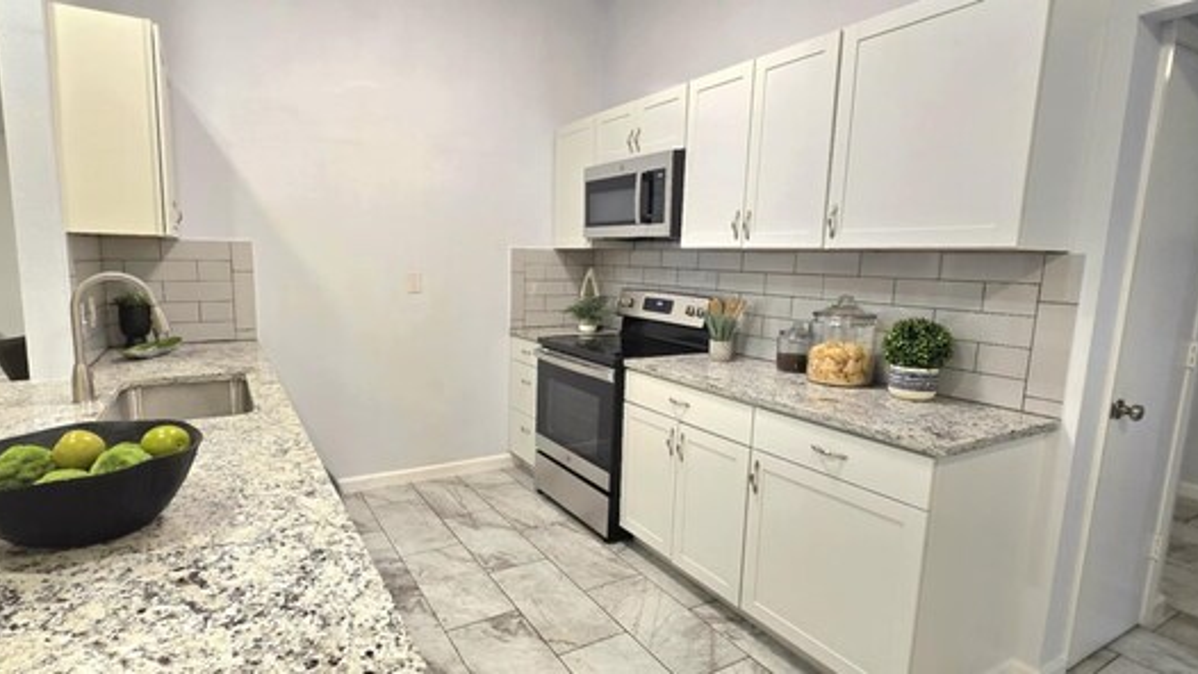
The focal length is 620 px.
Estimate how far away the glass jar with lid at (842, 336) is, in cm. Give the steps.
Opposite edges: (844, 295), (844, 387)
Actual size ≈ 32.7 cm
Size in the image = 387 - 295 = 92 px
Distance = focal length · actual size / size in the image = 620 · 32.7 / 92 = 220.4 cm
